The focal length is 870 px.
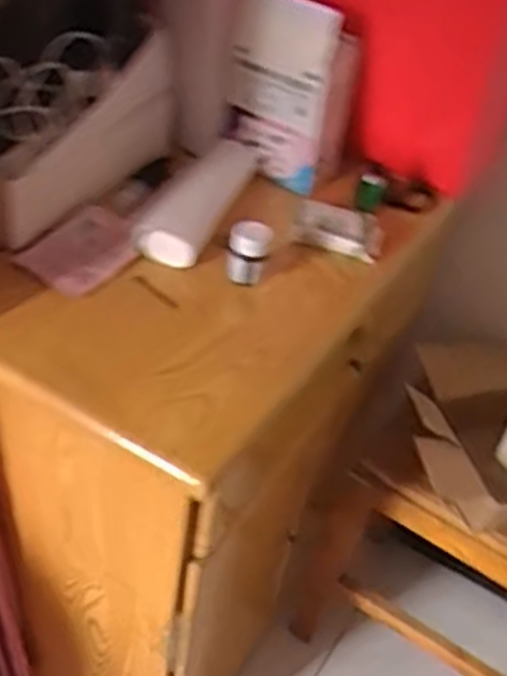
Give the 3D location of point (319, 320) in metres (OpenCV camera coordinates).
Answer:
(0.056, -0.014, 0.770)

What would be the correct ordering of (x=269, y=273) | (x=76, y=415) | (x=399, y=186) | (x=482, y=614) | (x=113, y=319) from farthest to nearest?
(x=482, y=614), (x=399, y=186), (x=269, y=273), (x=113, y=319), (x=76, y=415)

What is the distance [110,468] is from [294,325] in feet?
0.661

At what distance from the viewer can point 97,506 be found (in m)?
0.776

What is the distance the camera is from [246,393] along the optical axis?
26.81 inches

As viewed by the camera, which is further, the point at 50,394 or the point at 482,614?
the point at 482,614

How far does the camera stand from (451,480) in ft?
3.029

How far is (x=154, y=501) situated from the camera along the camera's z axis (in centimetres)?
73.3

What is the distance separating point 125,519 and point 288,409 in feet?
0.685

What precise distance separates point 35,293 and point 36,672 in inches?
27.70

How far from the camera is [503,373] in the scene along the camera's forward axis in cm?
109.3

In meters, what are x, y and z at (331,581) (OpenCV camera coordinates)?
(0.105, 0.331, 1.159)

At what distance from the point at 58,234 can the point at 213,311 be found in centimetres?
15.9

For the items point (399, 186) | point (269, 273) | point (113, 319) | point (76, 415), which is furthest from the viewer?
point (399, 186)

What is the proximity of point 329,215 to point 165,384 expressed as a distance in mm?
247

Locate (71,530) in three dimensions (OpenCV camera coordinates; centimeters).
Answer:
(-17.5, 18.5, 81.1)

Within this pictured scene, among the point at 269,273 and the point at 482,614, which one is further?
the point at 482,614

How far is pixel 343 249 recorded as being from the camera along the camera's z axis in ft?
2.651

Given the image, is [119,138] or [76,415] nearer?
[76,415]

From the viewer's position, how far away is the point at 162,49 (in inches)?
31.17

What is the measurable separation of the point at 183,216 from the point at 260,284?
0.091 metres

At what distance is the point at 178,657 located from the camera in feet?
2.884

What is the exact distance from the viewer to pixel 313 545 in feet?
3.740
